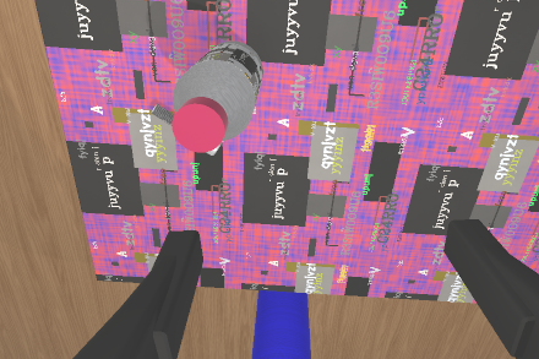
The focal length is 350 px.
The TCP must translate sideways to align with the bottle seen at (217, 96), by 4.8 centimetres to the left.
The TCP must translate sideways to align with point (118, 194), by 18.9 centimetres to the left.
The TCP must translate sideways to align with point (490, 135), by 20.2 centimetres to the right.
